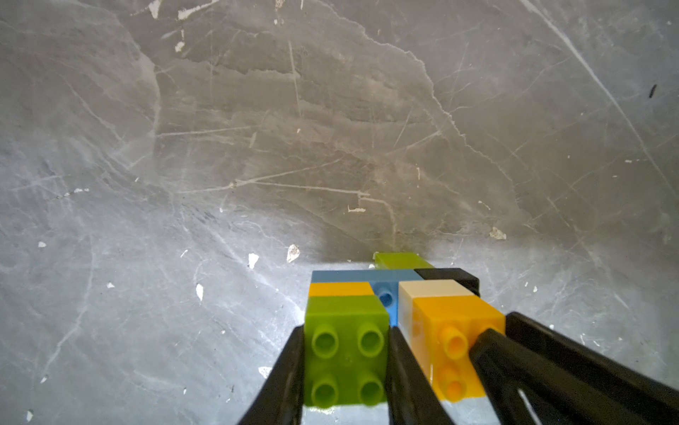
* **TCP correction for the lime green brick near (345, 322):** Right by 1 millimeter, then up by 16 millimeters.
